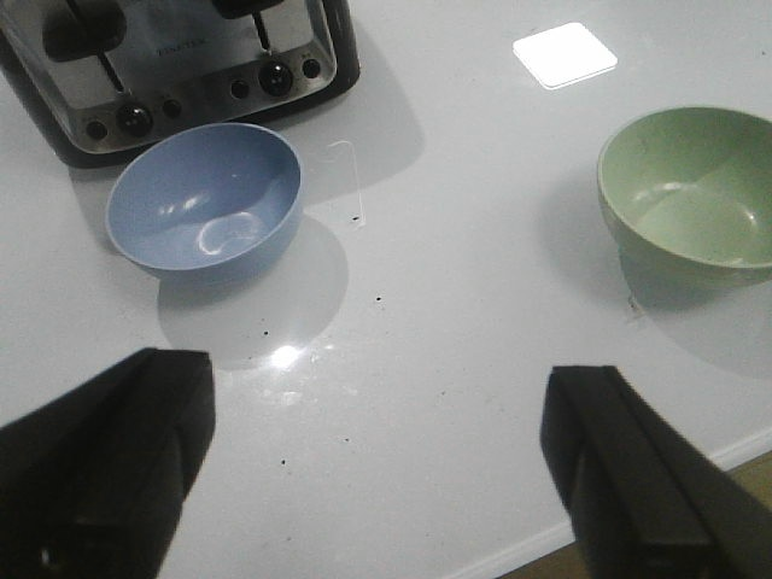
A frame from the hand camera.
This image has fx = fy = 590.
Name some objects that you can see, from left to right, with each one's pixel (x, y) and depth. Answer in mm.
blue bowl: [221, 202], 460 mm
green bowl: [685, 192], 417 mm

